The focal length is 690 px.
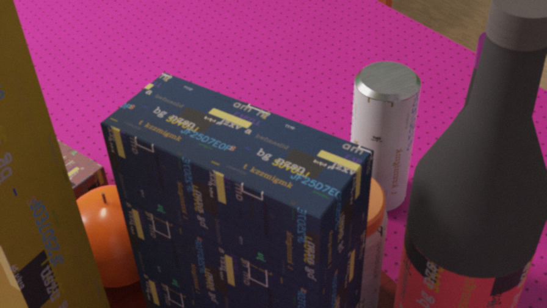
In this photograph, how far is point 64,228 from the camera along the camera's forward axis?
16.81 inches

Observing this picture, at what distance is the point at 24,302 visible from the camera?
0.422 m

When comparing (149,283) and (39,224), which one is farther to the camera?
(149,283)

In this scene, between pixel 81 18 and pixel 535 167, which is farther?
pixel 81 18

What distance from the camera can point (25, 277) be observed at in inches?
16.24

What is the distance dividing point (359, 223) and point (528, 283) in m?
0.240

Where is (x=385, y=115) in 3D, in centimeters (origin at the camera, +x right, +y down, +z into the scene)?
(8.9, -3.0, 54.5)

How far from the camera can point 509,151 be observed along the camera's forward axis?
0.343m

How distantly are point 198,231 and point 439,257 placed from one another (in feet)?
0.455

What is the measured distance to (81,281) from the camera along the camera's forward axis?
1.514 ft

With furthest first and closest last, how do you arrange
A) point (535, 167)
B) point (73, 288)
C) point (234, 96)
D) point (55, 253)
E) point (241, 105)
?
point (234, 96) → point (73, 288) → point (55, 253) → point (241, 105) → point (535, 167)

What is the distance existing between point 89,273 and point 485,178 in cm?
26.9

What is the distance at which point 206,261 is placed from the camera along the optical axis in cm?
42.0

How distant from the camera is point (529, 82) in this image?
1.058 ft

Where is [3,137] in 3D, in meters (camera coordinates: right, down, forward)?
(-0.141, -0.008, 0.360)

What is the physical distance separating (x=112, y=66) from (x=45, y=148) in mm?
438

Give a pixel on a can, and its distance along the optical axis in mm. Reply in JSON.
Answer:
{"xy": [387, 123], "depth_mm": 550}

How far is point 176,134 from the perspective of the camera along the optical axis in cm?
38.3
